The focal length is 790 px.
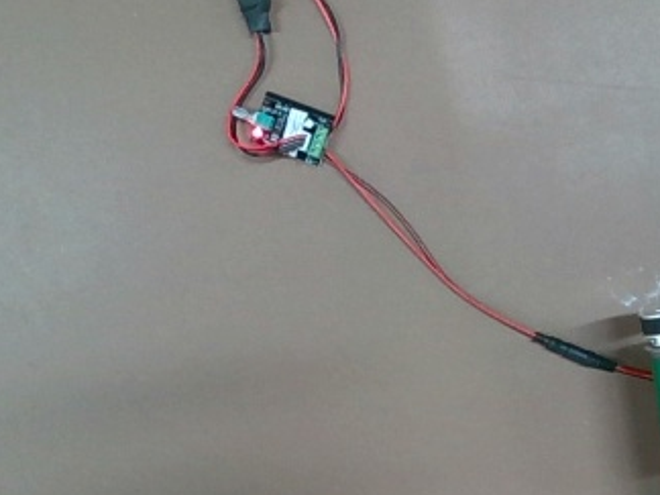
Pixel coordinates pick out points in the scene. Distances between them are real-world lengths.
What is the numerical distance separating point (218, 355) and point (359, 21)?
0.811ft

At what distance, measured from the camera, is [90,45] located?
56.5 centimetres

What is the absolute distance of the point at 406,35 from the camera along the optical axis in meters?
0.536

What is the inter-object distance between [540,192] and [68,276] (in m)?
0.333

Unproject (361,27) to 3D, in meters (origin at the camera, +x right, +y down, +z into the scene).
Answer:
(0.022, -0.145, 0.539)

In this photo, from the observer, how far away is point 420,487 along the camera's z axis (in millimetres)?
548

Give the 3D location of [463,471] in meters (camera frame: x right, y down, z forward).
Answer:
(0.095, 0.159, 0.544)

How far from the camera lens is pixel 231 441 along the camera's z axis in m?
0.565

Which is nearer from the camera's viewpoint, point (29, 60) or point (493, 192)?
point (493, 192)

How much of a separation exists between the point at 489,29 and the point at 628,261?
0.181m

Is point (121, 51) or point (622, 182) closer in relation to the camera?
point (622, 182)

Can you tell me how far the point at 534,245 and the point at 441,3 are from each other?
17.2 centimetres

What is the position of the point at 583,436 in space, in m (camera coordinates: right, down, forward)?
(0.178, 0.133, 0.531)

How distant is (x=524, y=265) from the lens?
0.532 m

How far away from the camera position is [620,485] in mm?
529

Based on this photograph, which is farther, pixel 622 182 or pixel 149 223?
pixel 149 223

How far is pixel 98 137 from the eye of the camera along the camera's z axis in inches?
22.33

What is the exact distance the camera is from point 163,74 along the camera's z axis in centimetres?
55.9

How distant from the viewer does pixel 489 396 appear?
539 mm

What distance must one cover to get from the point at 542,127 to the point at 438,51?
8.5 centimetres

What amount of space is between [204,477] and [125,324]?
0.123 meters
